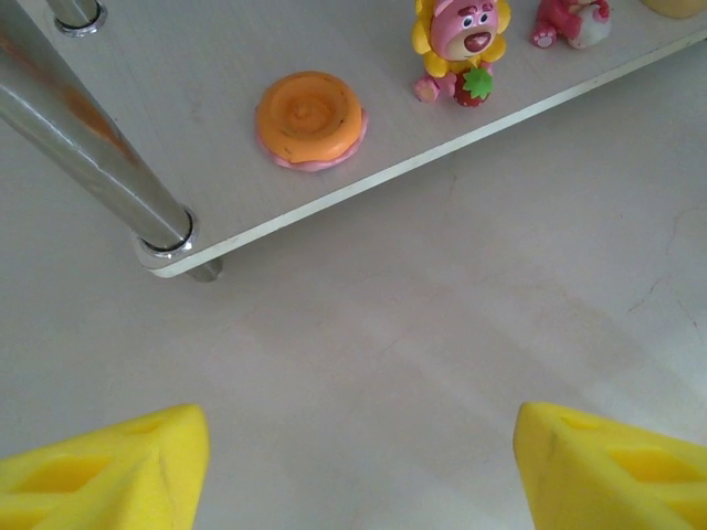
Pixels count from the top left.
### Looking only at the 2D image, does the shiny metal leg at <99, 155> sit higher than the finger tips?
yes

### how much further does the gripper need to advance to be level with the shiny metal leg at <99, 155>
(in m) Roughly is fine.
0.08 m

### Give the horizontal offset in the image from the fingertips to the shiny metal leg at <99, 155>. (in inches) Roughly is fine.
left 4 in

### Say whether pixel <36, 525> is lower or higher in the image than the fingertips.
lower

